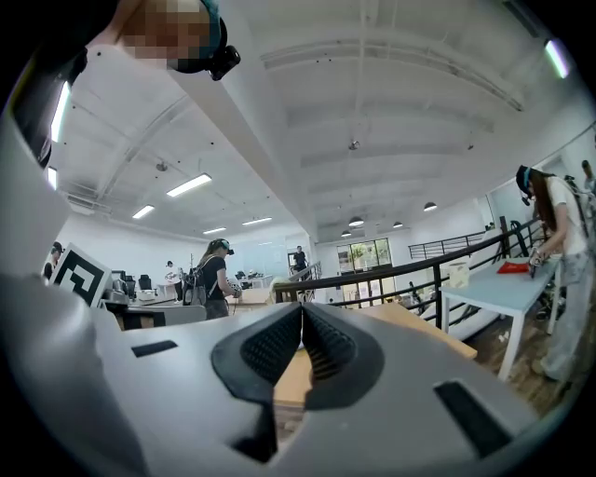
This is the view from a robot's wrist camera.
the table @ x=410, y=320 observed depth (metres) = 0.62
